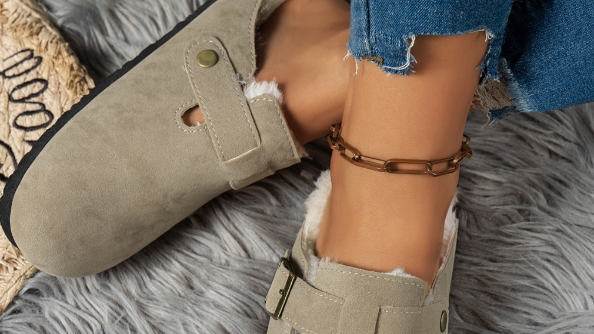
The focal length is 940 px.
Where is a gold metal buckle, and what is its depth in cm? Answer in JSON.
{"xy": [285, 287], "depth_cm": 50.6}
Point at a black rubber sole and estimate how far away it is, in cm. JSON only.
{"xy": [113, 78], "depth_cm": 54.7}
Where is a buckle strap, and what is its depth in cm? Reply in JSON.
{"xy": [331, 307], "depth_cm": 48.7}
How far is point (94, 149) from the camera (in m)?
0.52
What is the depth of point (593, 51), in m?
0.48
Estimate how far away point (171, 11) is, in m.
0.61
